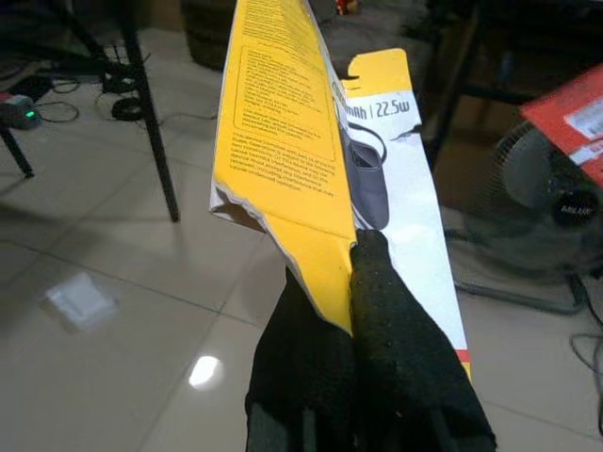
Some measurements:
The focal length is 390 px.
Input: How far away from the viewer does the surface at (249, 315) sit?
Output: Looks like 1005 millimeters.
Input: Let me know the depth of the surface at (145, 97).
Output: The surface at (145, 97) sits about 904 millimeters away.
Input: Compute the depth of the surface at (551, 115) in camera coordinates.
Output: About 200 millimeters from the camera.
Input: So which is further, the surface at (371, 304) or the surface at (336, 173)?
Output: My answer is the surface at (336, 173).
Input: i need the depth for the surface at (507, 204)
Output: It's roughly 923 millimeters from the lens.
